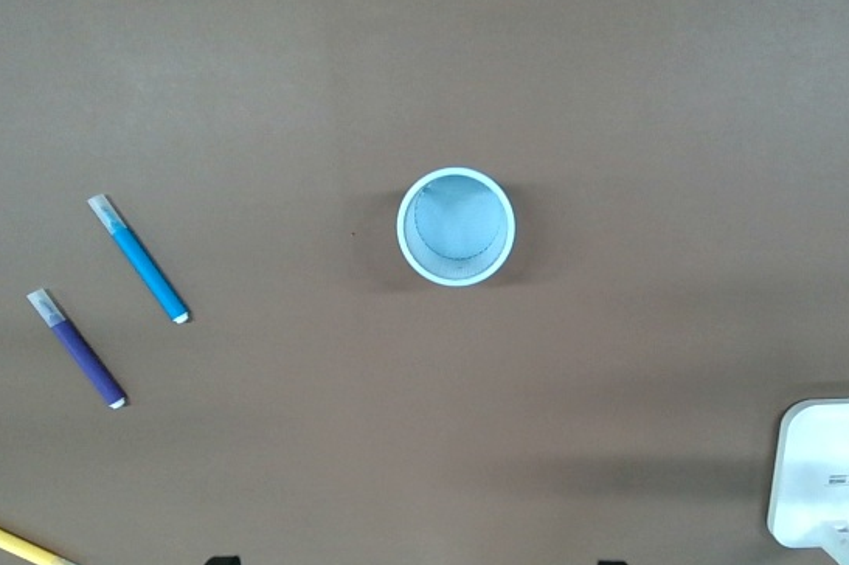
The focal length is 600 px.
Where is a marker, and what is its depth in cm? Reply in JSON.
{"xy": [137, 253], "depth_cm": 55.6}
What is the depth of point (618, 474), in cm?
63.3
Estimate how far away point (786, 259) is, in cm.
56.1
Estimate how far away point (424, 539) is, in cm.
65.9
